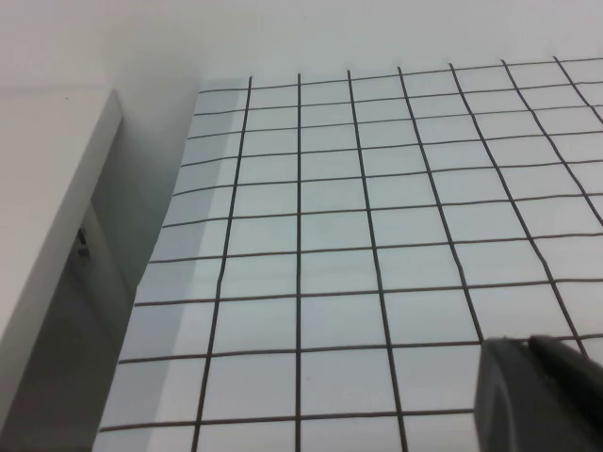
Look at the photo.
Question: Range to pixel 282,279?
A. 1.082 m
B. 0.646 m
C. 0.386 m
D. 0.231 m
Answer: C

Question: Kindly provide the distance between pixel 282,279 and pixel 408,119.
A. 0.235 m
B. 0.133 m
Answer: A

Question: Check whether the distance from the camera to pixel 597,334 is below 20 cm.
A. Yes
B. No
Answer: B

